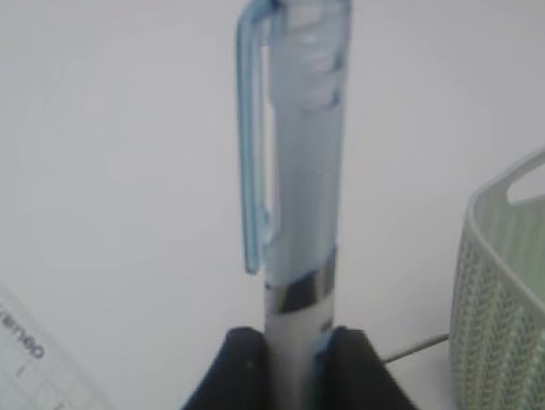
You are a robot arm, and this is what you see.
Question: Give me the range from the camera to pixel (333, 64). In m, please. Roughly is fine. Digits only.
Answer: 0.09

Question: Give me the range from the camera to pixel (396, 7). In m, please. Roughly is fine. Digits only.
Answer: 0.67

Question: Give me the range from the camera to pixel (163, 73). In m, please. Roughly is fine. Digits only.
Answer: 0.52

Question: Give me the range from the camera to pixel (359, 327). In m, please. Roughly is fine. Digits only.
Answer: 0.32

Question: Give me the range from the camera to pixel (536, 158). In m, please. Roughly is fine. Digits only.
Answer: 0.27

